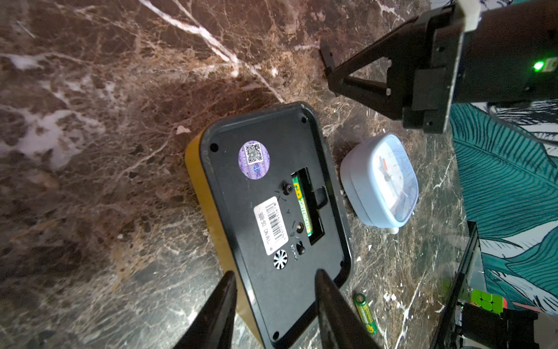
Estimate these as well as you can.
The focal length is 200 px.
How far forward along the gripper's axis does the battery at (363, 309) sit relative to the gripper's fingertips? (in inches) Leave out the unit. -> 2.8
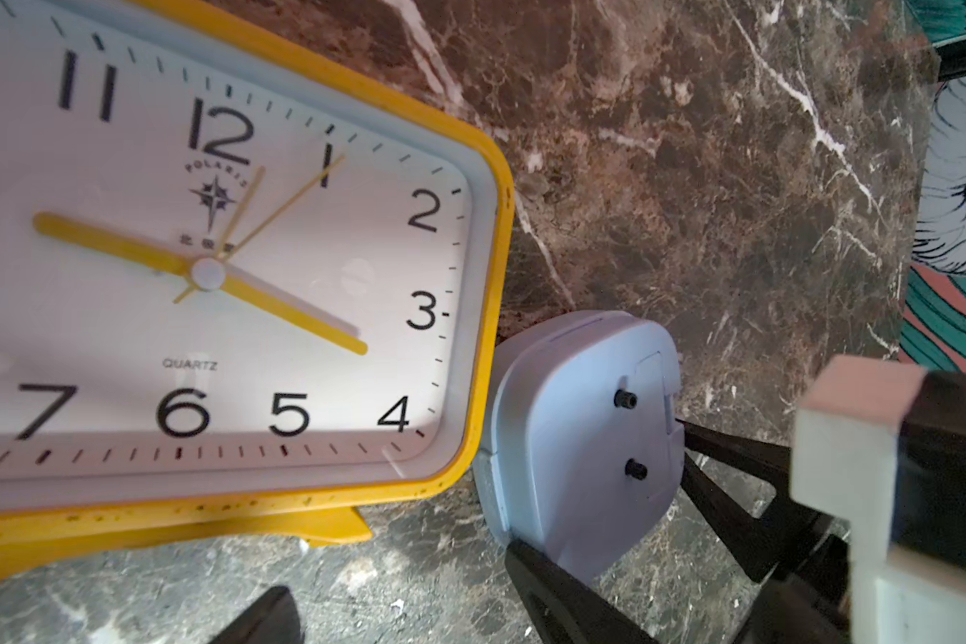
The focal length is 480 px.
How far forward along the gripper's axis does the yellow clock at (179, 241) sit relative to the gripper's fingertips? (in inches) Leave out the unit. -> 1.6
